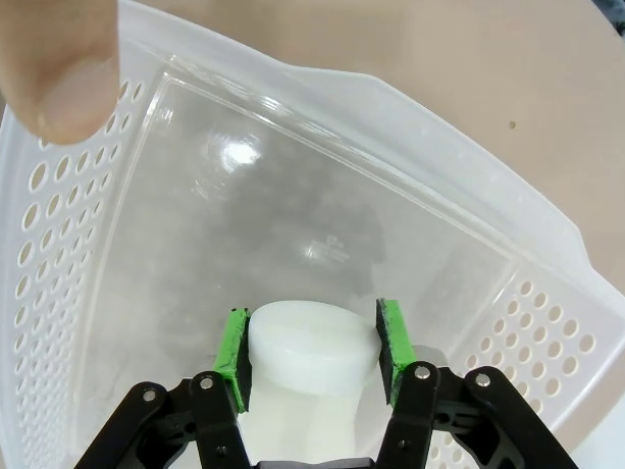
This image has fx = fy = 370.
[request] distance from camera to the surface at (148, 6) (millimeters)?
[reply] 115 mm.
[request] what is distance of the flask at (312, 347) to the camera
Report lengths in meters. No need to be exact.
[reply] 0.13 m.
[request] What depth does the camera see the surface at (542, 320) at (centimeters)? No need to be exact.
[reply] 15 cm.
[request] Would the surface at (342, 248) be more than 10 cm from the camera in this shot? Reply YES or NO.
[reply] YES.
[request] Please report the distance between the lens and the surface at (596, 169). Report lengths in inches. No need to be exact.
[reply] 6 in.
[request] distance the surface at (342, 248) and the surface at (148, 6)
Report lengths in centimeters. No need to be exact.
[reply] 13 cm.
